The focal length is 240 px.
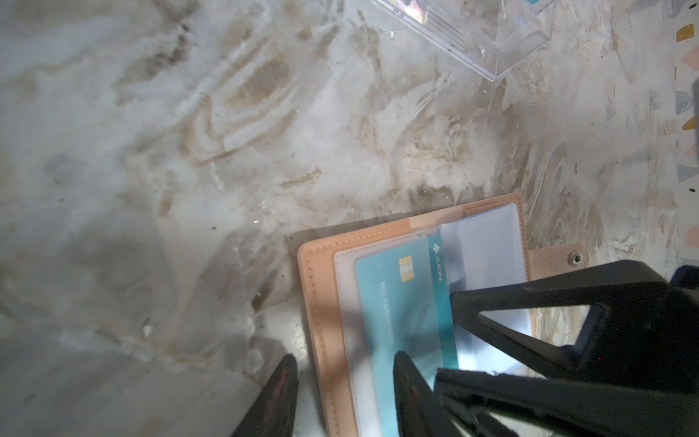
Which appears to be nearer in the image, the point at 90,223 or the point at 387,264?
the point at 90,223

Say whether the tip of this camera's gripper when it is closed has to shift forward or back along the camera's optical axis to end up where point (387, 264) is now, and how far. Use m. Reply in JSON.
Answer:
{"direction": "forward", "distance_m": 0.017}

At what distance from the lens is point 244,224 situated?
9.1 centimetres

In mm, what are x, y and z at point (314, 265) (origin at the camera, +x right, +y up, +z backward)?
(-12, -13, -96)

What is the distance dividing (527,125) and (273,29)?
0.606 feet

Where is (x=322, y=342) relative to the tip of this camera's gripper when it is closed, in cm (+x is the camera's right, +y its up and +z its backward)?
(-0.8, 0.9, -0.4)

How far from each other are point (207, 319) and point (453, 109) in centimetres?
15.8

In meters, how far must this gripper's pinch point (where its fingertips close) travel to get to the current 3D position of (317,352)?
0.01

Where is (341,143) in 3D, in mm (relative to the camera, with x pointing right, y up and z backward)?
(-2, 36, -109)

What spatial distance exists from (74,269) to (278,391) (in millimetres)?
67

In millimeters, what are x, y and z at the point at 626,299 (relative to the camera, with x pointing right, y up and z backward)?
(115, -26, -100)

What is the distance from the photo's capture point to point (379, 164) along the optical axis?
119 mm

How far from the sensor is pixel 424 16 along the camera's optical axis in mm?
133

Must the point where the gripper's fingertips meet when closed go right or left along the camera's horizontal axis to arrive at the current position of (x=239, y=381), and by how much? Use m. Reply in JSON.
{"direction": "left", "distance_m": 0.038}

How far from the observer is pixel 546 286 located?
0.11m

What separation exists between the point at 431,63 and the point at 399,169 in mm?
61

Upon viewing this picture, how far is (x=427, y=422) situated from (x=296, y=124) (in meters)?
0.10

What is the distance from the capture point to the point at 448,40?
0.14m

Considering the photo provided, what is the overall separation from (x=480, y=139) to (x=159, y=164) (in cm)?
16.9

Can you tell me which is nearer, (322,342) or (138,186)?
(138,186)

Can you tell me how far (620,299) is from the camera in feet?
0.33

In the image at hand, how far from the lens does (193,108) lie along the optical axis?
83 mm

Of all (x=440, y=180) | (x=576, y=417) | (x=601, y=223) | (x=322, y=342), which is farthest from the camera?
(x=601, y=223)

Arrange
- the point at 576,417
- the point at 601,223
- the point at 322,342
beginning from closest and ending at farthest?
1. the point at 576,417
2. the point at 322,342
3. the point at 601,223

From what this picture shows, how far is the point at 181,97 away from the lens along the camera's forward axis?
81 millimetres

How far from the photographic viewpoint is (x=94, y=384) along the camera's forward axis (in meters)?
0.07
